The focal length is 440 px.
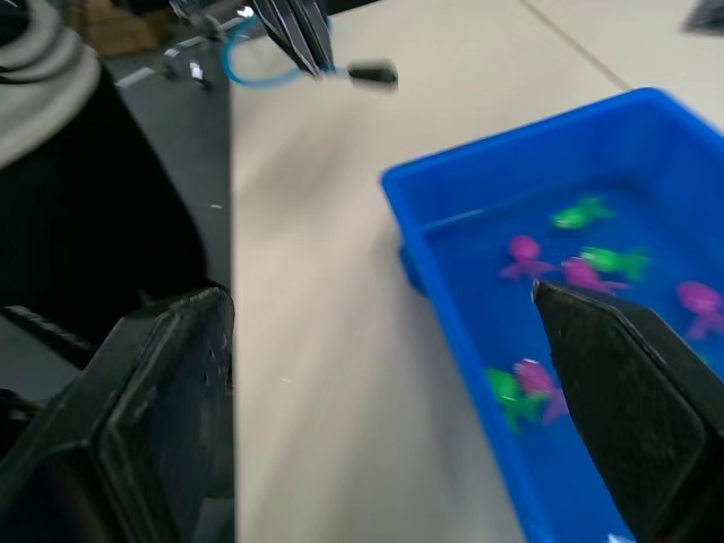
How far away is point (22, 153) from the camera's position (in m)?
0.416

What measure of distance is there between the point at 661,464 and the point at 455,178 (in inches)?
9.61

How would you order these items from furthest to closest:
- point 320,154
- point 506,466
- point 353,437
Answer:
point 320,154 > point 353,437 > point 506,466

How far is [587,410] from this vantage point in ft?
0.259

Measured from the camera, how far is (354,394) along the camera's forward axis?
0.883 feet

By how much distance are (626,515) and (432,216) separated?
250mm

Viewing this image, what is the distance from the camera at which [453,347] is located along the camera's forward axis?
20.7 centimetres

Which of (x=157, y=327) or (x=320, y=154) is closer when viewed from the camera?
(x=157, y=327)

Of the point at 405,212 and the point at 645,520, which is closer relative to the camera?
the point at 645,520

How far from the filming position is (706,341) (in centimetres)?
23.6

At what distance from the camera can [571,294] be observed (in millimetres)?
85

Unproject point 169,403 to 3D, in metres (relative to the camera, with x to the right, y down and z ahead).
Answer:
(-0.028, 0.019, 0.063)

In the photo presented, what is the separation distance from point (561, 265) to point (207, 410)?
26.0 cm

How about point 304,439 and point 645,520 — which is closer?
point 645,520

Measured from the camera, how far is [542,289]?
9.8 cm

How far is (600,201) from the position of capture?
1.011ft

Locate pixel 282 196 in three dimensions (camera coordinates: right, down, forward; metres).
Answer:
(-0.074, -0.066, 0.411)

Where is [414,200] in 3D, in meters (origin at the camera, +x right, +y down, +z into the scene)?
(0.035, -0.044, 0.292)

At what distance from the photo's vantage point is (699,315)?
24.5cm

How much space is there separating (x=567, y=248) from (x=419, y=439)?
15.7 centimetres

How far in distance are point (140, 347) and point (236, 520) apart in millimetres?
219

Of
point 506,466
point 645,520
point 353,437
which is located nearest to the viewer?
point 645,520

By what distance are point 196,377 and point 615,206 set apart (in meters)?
0.312
